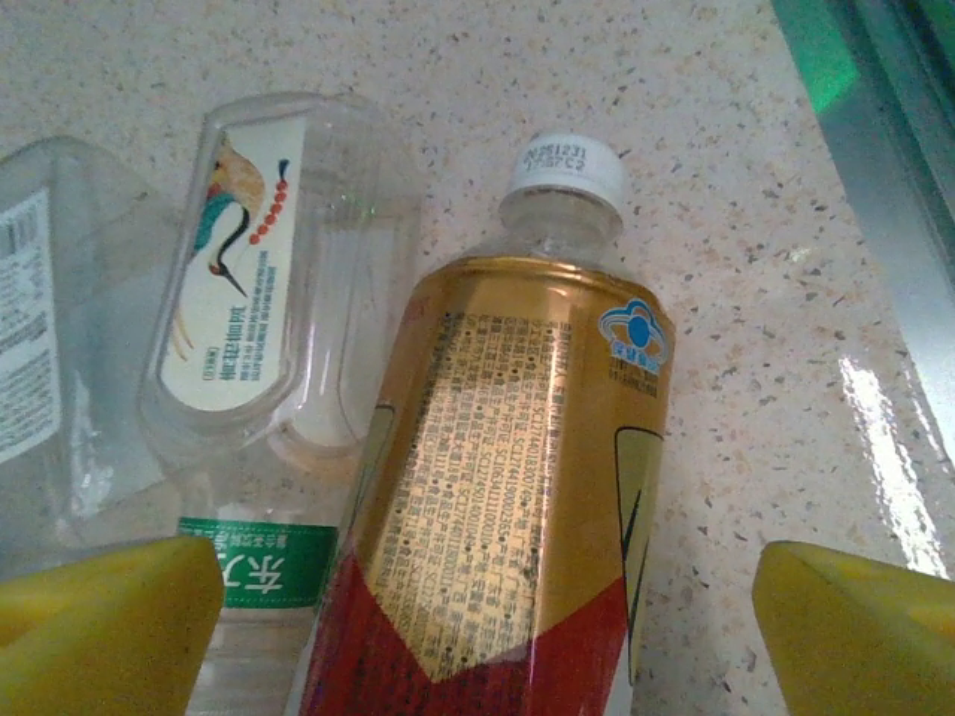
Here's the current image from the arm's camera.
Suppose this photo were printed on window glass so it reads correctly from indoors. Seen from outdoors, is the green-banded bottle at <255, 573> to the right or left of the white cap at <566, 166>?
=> Right.
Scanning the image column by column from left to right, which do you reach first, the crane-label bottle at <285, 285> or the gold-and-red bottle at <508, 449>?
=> The crane-label bottle.
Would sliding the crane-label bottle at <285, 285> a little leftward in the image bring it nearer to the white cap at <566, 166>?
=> No.
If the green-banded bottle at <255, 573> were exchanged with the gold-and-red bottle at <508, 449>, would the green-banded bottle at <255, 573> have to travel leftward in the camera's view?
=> No.
